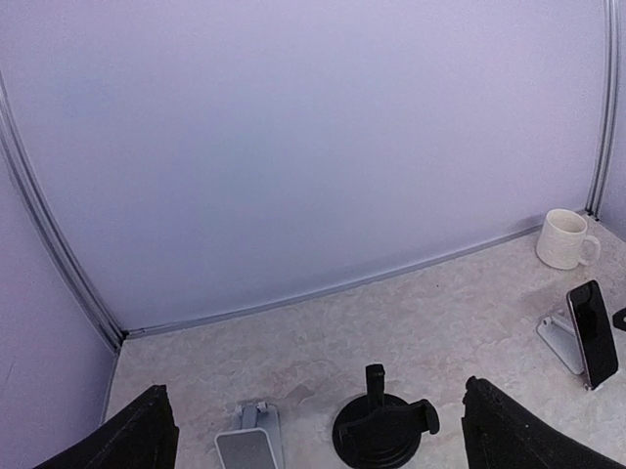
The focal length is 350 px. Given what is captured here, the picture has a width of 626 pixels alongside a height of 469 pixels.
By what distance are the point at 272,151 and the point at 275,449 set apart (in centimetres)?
42.2

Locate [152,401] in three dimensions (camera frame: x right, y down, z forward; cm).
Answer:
(-4.6, 4.7, 8.3)

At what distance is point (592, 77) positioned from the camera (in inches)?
21.18

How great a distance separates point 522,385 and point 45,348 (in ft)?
2.342

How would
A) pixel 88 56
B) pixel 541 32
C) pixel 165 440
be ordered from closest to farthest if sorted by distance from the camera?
1. pixel 165 440
2. pixel 88 56
3. pixel 541 32

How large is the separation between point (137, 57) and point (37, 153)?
9.24 inches

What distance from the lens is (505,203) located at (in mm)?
657

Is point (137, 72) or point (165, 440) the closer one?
point (165, 440)

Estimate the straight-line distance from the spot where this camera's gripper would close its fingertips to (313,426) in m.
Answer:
0.375

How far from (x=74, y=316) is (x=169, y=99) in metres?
0.422

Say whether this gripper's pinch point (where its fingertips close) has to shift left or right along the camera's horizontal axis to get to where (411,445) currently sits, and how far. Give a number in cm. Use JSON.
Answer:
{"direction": "right", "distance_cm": 11.6}

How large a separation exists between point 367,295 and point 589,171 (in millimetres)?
656

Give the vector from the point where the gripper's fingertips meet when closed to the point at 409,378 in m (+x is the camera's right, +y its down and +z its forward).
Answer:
(0.134, 0.153, 0.355)

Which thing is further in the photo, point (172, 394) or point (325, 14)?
point (172, 394)

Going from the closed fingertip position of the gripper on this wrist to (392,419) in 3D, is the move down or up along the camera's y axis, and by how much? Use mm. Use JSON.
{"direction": "down", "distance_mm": 94}

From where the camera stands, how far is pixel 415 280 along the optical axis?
0.619 metres

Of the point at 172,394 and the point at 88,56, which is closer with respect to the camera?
the point at 88,56

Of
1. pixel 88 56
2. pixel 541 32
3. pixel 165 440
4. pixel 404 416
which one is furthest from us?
pixel 541 32

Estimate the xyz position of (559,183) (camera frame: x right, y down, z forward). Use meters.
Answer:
(0.576, -0.122, 0.662)

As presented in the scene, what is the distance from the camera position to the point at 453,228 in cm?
66.0

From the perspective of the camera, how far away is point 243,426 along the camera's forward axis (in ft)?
1.262

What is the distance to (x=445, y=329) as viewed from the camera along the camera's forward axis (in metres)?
0.510

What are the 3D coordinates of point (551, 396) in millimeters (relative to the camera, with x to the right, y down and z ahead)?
(326, 222, 361)

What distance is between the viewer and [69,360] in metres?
0.463

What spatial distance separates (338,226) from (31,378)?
1.852ft

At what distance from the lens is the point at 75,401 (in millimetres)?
436

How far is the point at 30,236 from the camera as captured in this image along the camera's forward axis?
0.439 metres
